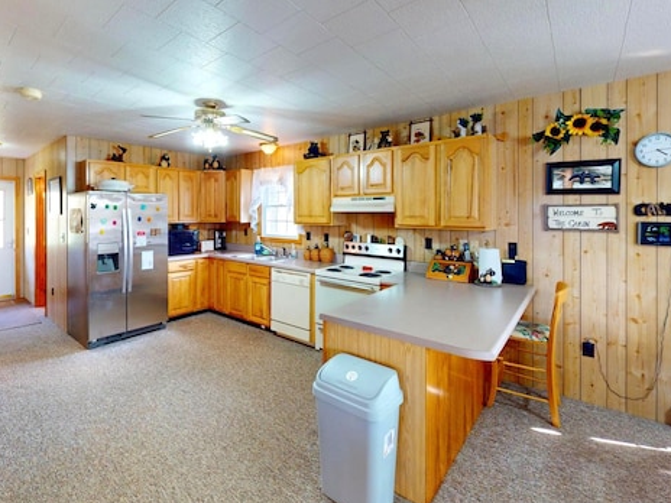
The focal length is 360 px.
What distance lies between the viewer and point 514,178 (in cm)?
325

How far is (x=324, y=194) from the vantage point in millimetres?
4087

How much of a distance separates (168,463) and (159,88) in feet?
8.52

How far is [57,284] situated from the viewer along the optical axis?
4.38 meters

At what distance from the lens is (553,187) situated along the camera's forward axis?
3079 mm

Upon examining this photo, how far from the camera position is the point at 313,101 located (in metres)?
3.07

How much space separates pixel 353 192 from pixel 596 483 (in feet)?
9.21

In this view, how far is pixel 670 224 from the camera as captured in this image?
2750 mm

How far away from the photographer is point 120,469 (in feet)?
6.48

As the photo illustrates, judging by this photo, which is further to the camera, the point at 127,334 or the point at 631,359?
the point at 127,334

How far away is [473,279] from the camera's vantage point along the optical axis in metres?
3.34

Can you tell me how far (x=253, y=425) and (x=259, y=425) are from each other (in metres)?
0.04

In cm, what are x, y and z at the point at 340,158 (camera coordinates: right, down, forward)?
(2, -101, 392)

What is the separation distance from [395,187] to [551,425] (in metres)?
2.22

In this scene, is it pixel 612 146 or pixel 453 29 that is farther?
pixel 612 146

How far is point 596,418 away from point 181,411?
3.04 metres

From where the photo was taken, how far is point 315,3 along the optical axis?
1.68 meters

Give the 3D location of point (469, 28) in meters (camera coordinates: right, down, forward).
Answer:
(0.69, -1.19, 2.01)

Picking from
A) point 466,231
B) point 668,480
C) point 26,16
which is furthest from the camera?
point 466,231

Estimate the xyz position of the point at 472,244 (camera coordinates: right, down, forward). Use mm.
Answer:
(1219, -63, 3477)

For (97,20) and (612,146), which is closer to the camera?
(97,20)

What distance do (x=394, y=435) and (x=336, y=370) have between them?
41 cm

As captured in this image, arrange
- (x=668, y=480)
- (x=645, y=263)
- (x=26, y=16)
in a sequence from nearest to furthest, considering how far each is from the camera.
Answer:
(x=26, y=16) → (x=668, y=480) → (x=645, y=263)
